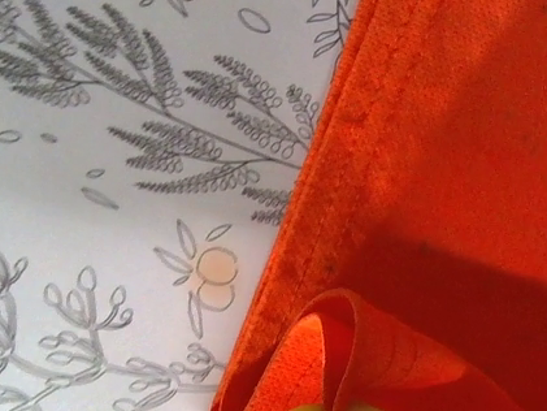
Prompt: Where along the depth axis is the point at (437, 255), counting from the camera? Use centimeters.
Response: 13.4 centimeters

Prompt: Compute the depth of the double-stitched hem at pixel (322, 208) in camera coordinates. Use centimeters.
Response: 13.1 centimeters

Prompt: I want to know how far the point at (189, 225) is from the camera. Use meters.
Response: 0.133 meters

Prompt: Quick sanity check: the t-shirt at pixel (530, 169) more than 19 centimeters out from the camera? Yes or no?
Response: no

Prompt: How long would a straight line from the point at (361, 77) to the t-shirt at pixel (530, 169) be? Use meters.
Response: 0.052 meters

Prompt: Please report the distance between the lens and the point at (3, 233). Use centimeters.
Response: 12.9 centimeters

